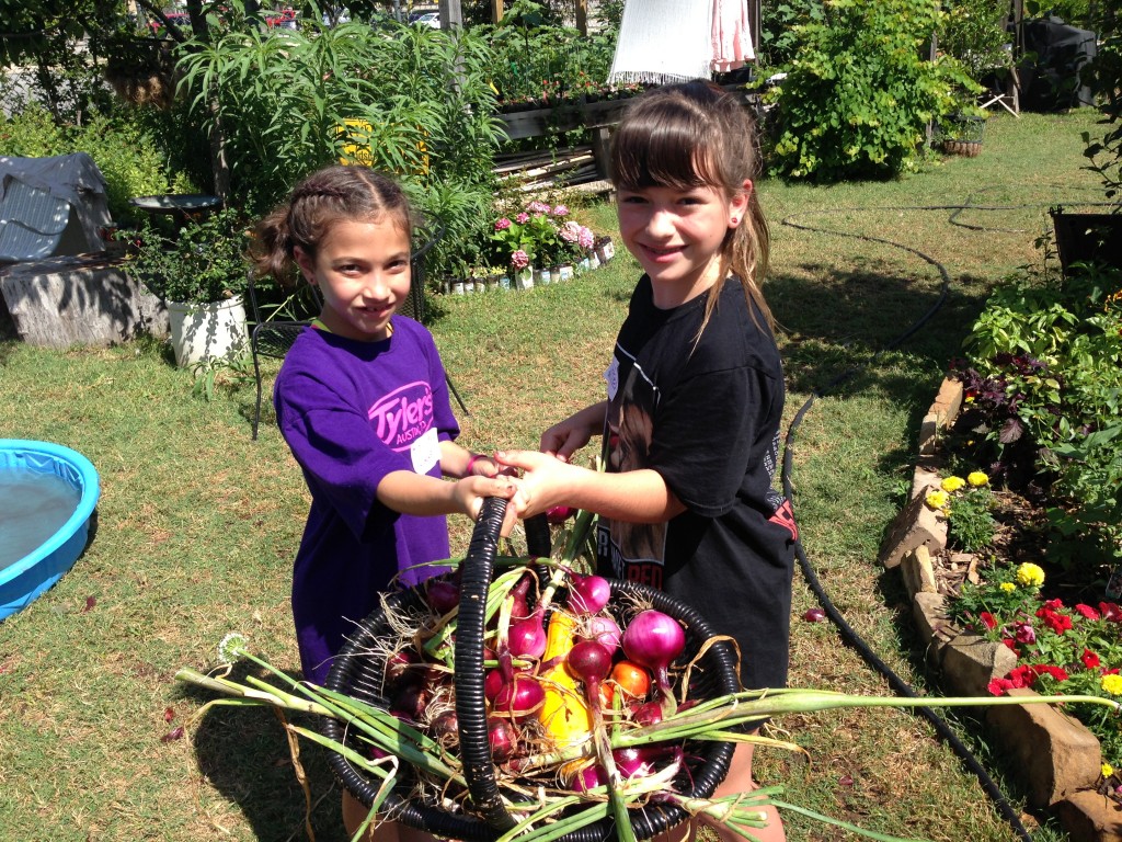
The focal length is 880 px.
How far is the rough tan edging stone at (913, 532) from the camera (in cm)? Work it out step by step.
Opposite edges: (879, 553), (947, 529)
True span ≈ 27.1 cm
Apparent span = √((947 − 879)² + (553 − 529)²) = 72 px
Distance from the camera = focal length × true span ÷ apparent span = 880 × 27.1 ÷ 72 = 331.2 cm
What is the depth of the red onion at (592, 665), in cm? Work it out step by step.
Opposite edges: (569, 651), (608, 676)
True span ≈ 7.5 cm
Apparent span = √((608 − 569)² + (676 − 651)²) = 46 px
Distance from the camera = focal length × true span ÷ apparent span = 880 × 7.5 ÷ 46 = 143.5 cm
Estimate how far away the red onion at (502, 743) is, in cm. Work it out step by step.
Opposite edges: (493, 716), (503, 762)
True span ≈ 7.3 cm
Apparent span = √((503 − 493)² + (762 − 716)²) = 47 px
Distance from the camera = focal length × true span ÷ apparent span = 880 × 7.3 ÷ 47 = 136.7 cm
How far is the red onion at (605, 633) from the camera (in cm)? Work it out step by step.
Opposite edges: (587, 620), (620, 646)
True span ≈ 7.3 cm
Apparent span = √((620 − 587)² + (646 − 620)²) = 42 px
Distance from the camera = focal length × true span ÷ apparent span = 880 × 7.3 ÷ 42 = 153.0 cm
